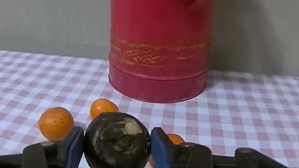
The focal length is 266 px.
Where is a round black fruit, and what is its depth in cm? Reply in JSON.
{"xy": [117, 150], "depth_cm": 12.5}
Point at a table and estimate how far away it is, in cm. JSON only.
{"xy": [283, 131], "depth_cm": 27.9}
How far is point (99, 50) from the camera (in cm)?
51.9
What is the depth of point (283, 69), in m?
0.44
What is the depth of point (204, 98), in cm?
35.8
